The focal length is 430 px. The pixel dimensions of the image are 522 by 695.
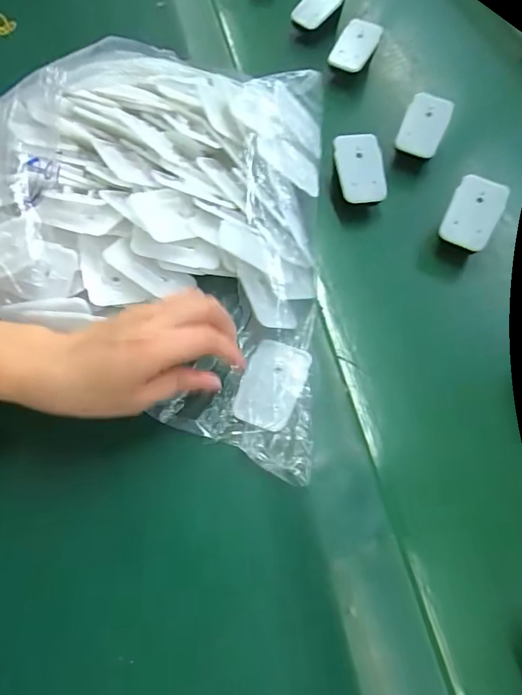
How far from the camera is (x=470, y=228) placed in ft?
1.216

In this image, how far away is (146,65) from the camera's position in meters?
0.351

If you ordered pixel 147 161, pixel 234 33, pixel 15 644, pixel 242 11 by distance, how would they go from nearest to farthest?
1. pixel 15 644
2. pixel 147 161
3. pixel 242 11
4. pixel 234 33

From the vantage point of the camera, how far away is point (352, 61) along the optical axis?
466 millimetres

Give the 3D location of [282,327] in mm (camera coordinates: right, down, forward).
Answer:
(17, -16, 343)

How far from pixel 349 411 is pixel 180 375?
133mm

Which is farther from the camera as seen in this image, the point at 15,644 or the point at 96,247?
the point at 96,247

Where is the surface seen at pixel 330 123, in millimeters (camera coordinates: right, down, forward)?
(78, -250, 477)

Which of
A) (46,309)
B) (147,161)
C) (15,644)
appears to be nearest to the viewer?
(15,644)

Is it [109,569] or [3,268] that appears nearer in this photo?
[109,569]

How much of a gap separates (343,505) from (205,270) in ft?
0.672

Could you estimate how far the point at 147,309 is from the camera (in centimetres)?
27.7

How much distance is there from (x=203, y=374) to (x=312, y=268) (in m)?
0.145

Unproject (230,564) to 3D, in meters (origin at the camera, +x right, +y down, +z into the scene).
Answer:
(-0.020, 0.144, 0.284)

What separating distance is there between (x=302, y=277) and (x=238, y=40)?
1.823 ft

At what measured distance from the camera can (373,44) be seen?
46.3 cm

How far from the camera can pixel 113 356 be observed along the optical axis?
0.836ft

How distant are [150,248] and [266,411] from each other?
0.152 m

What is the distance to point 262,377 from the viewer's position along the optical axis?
1.088 ft

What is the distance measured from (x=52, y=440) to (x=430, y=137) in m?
0.429

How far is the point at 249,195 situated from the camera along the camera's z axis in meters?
0.339

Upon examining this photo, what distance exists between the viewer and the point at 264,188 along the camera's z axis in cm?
33.6
